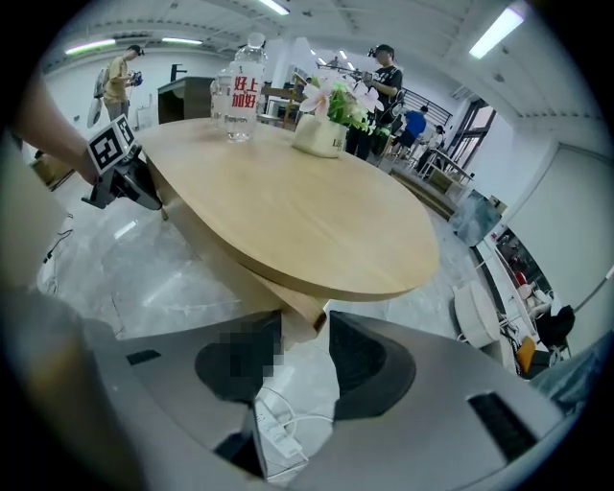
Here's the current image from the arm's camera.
Query: How much further from the camera does the spot at pixel [431, 192] appear to be than the spot at pixel [285, 266]?
Result: 210.4cm.
Query: From this vantage point, how far off is the flower vase at [323, 124]?
Result: 23.4cm.
Query: So how far away from us is the spot at pixel [429, 204] in this picture?
Result: 214.4cm.
Query: Is the spot at pixel [338, 191] further back in the scene than the spot at pixel [255, 178]?
Result: Yes.
Query: Please determine how far apart the flower vase at [323, 124] and the spot at pixel [338, 191] are.
Result: 17.2cm.
Query: Identify the one closer to the camera: the spot at pixel [365, 286] or the spot at pixel [234, 151].
Result: The spot at pixel [365, 286].
Query: Could you work out the distance between the spot at pixel [255, 178] and the spot at pixel [431, 192]?
Result: 329.6cm.
